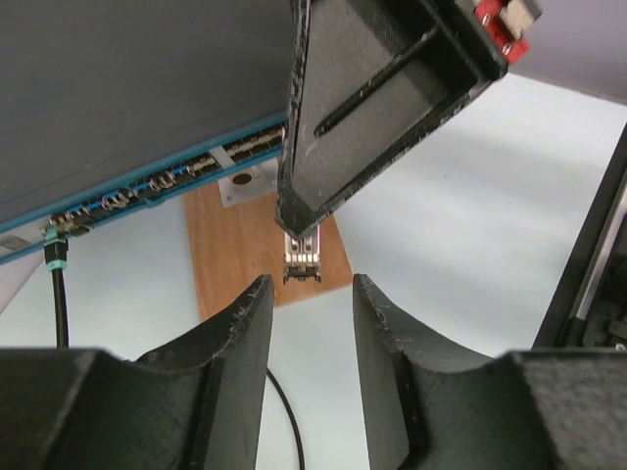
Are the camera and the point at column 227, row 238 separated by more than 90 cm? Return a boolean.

False

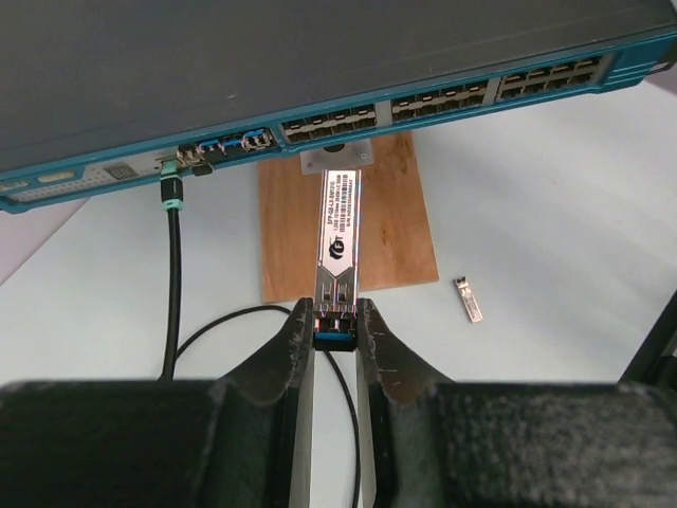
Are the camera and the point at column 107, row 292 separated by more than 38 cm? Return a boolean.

True

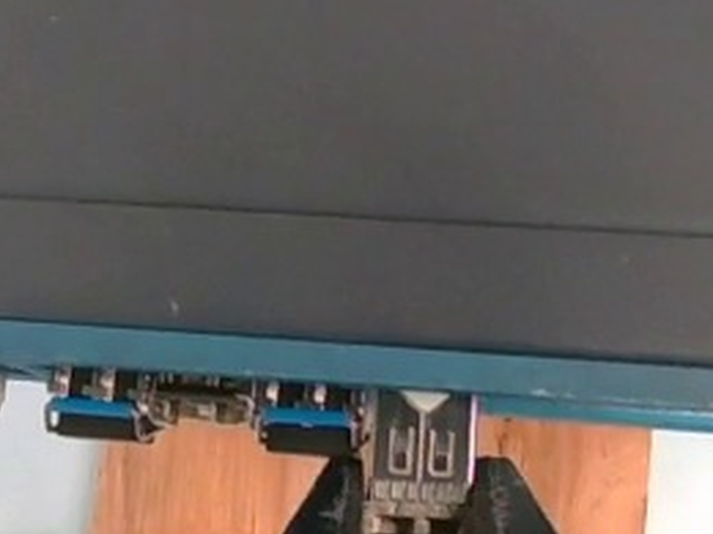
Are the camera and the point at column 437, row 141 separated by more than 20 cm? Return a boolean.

False

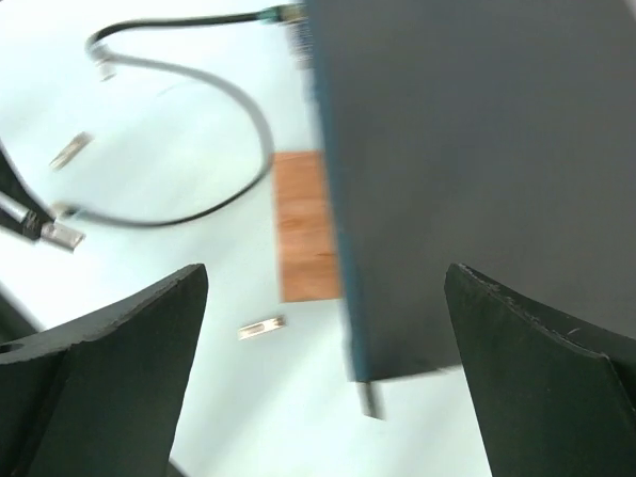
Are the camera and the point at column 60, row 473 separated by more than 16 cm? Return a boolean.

False

